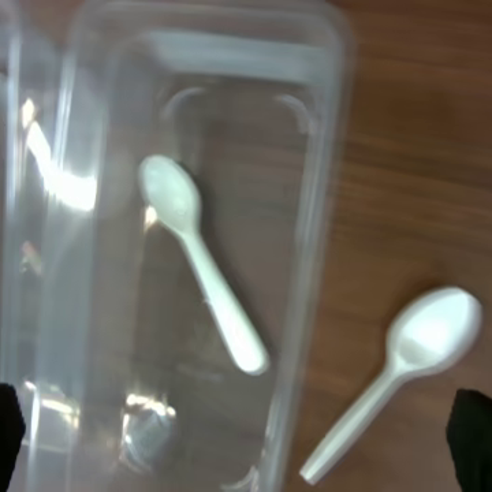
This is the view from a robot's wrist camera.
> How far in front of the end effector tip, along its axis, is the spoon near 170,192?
The spoon near 170,192: 20.9 cm.
